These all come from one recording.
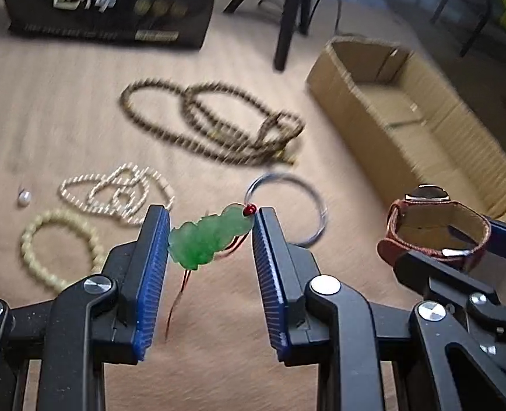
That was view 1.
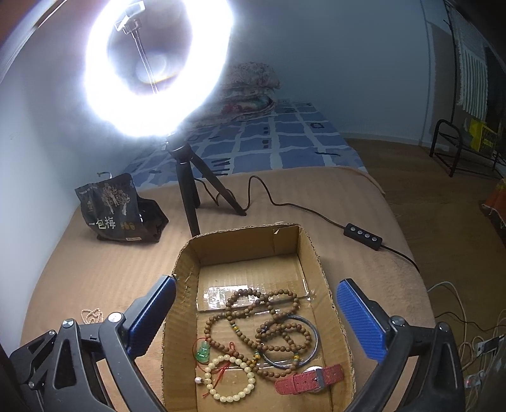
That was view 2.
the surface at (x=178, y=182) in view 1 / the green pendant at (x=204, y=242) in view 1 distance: 7in
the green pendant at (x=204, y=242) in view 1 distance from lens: 5in
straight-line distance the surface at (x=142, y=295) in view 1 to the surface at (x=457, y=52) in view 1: 82in
